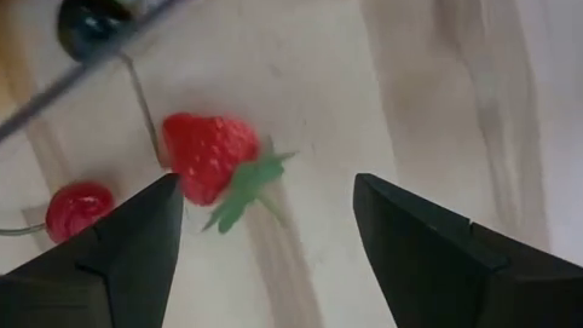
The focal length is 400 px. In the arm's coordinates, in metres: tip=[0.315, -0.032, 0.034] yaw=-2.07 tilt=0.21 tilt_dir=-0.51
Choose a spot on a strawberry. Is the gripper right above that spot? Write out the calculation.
Strawberry: pixel (208, 156)
Where the gripper would land: (269, 156)
Gap right in the image: about -0.021 m
Gap up in the image: about 0.006 m
Image right, in the arm's axes = (cos(yaw), sin(yaw)) = (cos(-2.07), sin(-2.07)) = (-0.479, -0.878)
Image up, in the arm's axes = (-sin(yaw), cos(yaw)) = (0.878, -0.479)
Move = gap right * image right + gap up * image up = -0.021 * (-0.479, -0.878) + 0.006 * (0.878, -0.479) = (0.015, 0.016) m
Goal = tip + move = (0.315, -0.032) + (0.015, 0.016) = (0.330, -0.016) m
Length of the move = sqrt(0.015^2 + 0.016^2) = 0.022 m
Lined up (within 0.02 m)? 0.022 >= 0.02, so no
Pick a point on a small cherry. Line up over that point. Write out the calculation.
Small cherry: pixel (79, 208)
Where the gripper would land: (269, 156)
Gap right in the image: about -0.068 m
Gap up in the image: about -0.014 m
Image right, in the arm's axes = (cos(yaw), sin(yaw)) = (cos(-2.07), sin(-2.07)) = (-0.479, -0.878)
Image up, in the arm's axes = (-sin(yaw), cos(yaw)) = (0.878, -0.479)
Move = gap right * image right + gap up * image up = -0.068 * (-0.479, -0.878) + (-0.014) * (0.878, -0.479) = (0.020, 0.066) m
Goal = tip + move = (0.315, -0.032) + (0.020, 0.066) = (0.335, 0.034) m
Length of the move = sqrt(0.020^2 + 0.066^2) = 0.069 m
Already lined up (within 0.02 m)? 0.069 >= 0.02, so no
